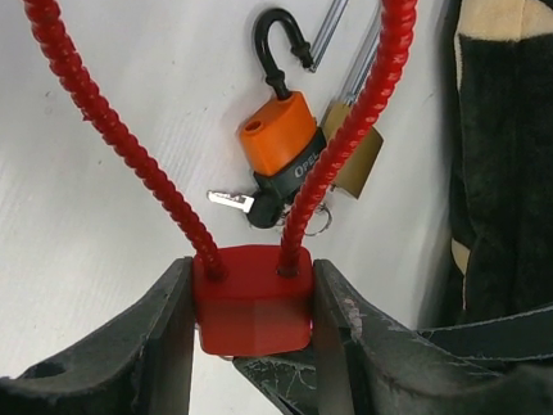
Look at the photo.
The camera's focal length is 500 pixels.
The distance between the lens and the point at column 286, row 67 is 10.7 in.
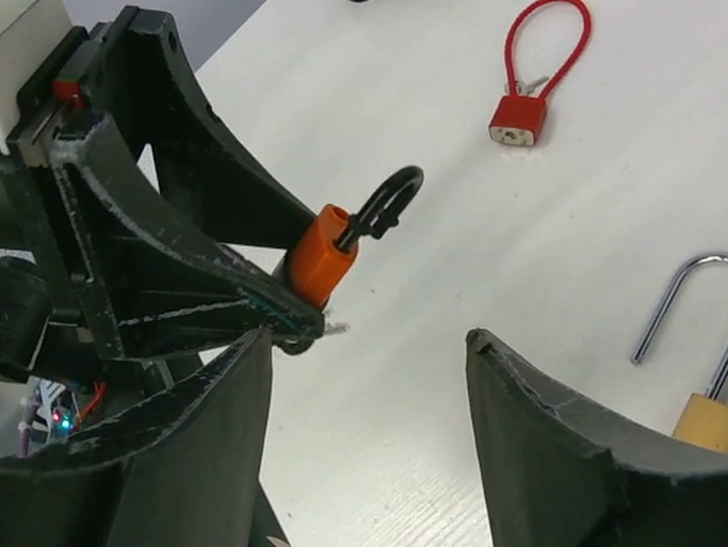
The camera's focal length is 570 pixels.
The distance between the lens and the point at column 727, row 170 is 12.9 in.
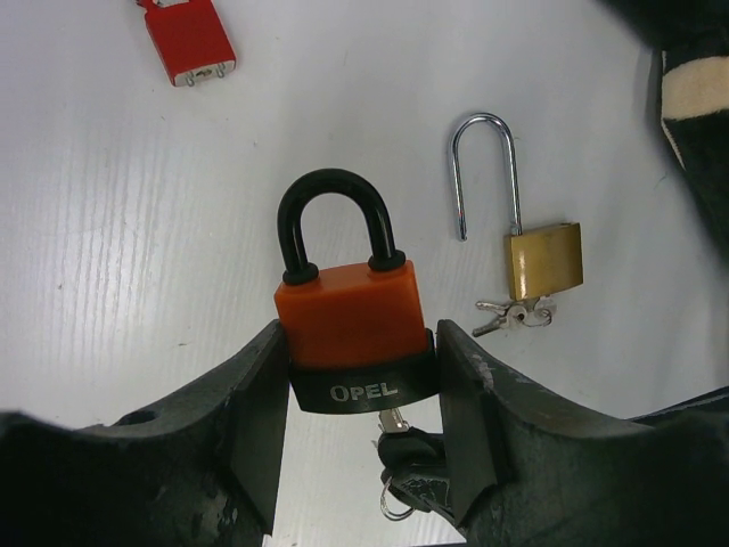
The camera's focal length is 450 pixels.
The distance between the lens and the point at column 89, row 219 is 9.0 in.
